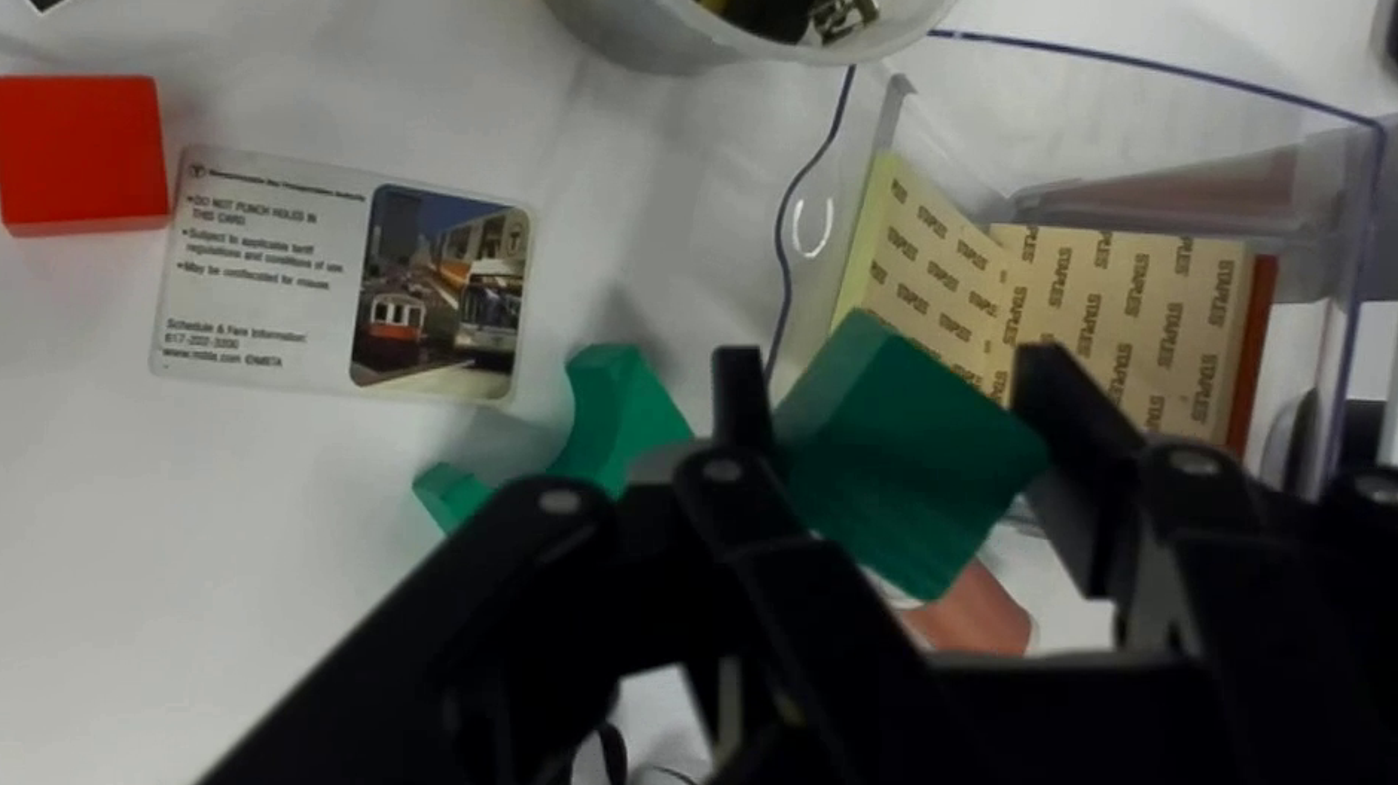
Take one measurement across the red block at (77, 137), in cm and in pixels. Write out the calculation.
True span ≈ 3.1 cm
Edge pixels: (73, 77), (84, 233)
Span in the image = √((84 − 73)² + (233 − 77)²) = 156 px
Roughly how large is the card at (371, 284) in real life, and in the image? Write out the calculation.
True span ≈ 8.5 cm
Edge pixels: (167, 258), (522, 304)
Span in the image = √((522 − 167)² + (304 − 258)²) = 358 px
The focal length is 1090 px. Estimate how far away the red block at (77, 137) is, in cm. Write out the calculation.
Depth = focal length × true span ÷ span in the image = 1090 × 3.1 ÷ 156 = 21.7 cm
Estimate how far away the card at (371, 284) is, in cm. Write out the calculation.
Depth = focal length × true span ÷ span in the image = 1090 × 8.5 ÷ 358 = 25.9 cm
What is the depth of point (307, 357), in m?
0.262
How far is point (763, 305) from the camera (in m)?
0.323
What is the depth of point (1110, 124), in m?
0.395
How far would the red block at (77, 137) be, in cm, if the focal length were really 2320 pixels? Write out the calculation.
Depth = focal length × true span ÷ span in the image = 2320 × 3.1 ÷ 156 = 46.1 cm
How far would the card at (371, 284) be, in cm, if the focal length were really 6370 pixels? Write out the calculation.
Depth = focal length × true span ÷ span in the image = 6370 × 8.5 ÷ 358 = 151.2 cm
